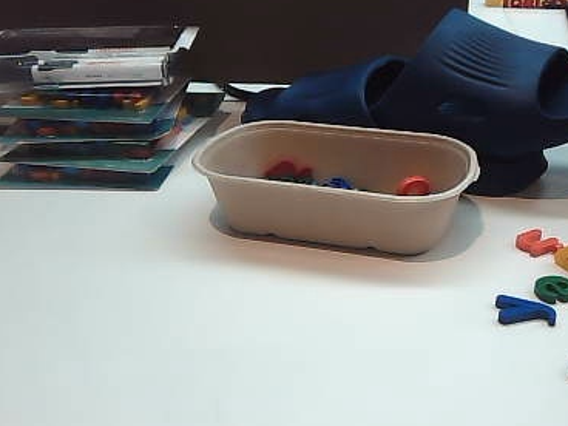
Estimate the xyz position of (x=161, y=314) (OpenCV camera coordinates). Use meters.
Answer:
(-0.069, 0.057, 0.405)

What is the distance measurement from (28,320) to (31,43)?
333mm

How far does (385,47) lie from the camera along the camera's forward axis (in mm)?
694

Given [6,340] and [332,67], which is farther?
[332,67]

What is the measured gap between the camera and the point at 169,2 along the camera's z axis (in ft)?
2.320

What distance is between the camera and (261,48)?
2.344 feet

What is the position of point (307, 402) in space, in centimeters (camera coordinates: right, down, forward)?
(1.1, 9.0, 32.9)

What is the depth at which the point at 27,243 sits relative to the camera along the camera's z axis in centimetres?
49.3

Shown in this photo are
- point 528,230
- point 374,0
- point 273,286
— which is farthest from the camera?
point 374,0

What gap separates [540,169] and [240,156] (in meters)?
0.228

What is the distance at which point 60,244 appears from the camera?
0.488 m

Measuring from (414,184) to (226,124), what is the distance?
251 millimetres

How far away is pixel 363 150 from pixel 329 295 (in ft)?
0.487

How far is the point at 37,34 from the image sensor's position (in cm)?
66.5

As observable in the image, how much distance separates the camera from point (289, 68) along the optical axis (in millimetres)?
720

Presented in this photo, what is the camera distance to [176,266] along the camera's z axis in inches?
17.85

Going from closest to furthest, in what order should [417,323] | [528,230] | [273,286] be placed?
[417,323], [273,286], [528,230]

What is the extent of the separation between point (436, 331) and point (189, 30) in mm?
387

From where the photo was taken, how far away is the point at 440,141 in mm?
493

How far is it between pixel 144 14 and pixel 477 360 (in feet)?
1.671

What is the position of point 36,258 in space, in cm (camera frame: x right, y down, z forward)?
(-15.6, 3.0, 47.2)

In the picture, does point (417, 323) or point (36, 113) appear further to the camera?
point (36, 113)

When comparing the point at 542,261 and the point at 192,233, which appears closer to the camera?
the point at 542,261
